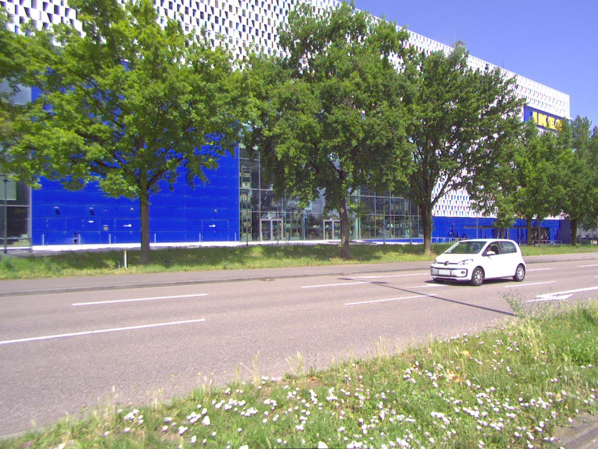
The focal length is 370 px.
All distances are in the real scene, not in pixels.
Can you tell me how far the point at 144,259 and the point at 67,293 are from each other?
7333 mm

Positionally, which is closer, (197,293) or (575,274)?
(197,293)

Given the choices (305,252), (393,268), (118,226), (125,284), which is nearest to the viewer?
(125,284)

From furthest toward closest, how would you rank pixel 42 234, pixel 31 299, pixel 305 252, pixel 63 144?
pixel 42 234, pixel 305 252, pixel 63 144, pixel 31 299

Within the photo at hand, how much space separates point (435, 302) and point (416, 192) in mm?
20281

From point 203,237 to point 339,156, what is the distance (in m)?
20.8

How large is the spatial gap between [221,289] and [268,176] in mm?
14614

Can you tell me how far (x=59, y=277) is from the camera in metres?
13.2

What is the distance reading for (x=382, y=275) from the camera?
1477cm

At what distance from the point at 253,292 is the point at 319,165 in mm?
12588

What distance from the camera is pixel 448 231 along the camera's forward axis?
2133 inches

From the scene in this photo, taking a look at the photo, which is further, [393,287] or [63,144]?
[63,144]

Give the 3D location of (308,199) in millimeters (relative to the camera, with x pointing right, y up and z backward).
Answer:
(543, 1338, -20751)

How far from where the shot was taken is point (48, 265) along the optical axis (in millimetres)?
15008

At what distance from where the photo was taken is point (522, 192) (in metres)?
39.1

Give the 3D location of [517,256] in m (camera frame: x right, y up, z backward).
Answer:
(7.69, -1.06, -12.74)

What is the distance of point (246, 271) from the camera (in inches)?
610

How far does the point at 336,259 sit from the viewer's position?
838 inches

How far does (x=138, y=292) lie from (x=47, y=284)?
3839 millimetres

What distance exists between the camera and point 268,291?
406 inches

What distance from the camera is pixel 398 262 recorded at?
20.6 m

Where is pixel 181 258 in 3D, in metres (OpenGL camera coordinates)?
(-6.19, -1.74, -19.67)

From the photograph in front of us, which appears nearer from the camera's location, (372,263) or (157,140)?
(157,140)
